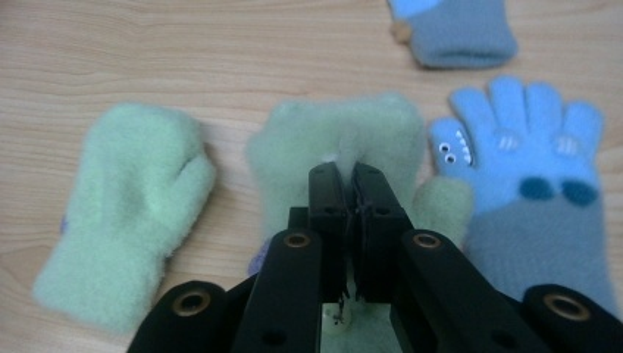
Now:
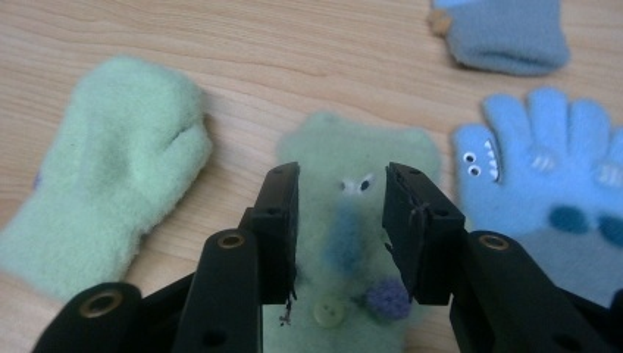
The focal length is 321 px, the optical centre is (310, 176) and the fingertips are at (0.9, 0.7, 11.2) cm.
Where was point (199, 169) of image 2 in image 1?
[208, 193]
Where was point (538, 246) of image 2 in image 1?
[514, 215]
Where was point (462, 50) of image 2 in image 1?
[424, 54]
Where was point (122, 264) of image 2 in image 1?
[152, 287]
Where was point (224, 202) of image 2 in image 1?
[233, 219]
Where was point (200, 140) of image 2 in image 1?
[206, 167]
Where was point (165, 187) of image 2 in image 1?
[180, 213]
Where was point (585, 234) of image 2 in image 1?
[551, 199]
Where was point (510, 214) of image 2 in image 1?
[486, 191]
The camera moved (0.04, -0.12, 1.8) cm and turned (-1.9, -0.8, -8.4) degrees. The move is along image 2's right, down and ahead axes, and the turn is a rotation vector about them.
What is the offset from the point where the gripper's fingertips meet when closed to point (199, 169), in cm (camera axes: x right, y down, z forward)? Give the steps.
Match in image 1: (208, 193)
Lens distortion: small, but the parallax is too slight for a reliable depth
Depth by eye ≈ 14.6 cm
Right of the camera = (x − centre x) × depth / focal length = (199 − 310) × 14.6 / 321 = -5.0 cm
Down from the camera = (y − centre y) × depth / focal length = (169 − 176) × 14.6 / 321 = -0.3 cm
Offset = (right, down, depth) − fingertips = (-5.0, -0.3, 14.6) − (0.9, 0.7, 11.2) = (-5.9, -1.0, 3.4) cm
Between the fingers? no
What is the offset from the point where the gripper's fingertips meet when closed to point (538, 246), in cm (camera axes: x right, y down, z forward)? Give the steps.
Match in image 1: (514, 215)
Lens distortion: small
Without the rotation = (514, 215) rotated by (1.9, 0.8, 8.4) degrees = (512, 234)
Shift in x = 512 − 538 = -26 px
Pixels from centre = 512 − 310 = 202 px
Depth = (focal length × move right − pixels from centre × move ahead) / shift = (321 × 0.04 − 202 × 1.8) / (-26) = (12.84 − 363.6) / (-26) = -350.76 / (-26) = 13.5 cm
Right of the camera = (x − centre x) × depth / focal length = (538 − 310) × 13.5 / 321 = 9.6 cm
Down from the camera = (y − centre y) × depth / focal length = (246 − 176) × 13.5 / 321 = 2.9 cm
Offset = (right, down, depth) − fingertips = (9.6, 2.9, 13.5) − (0.9, 0.7, 11.2) = (8.7, 2.2, 2.3) cm
Between the fingers? no
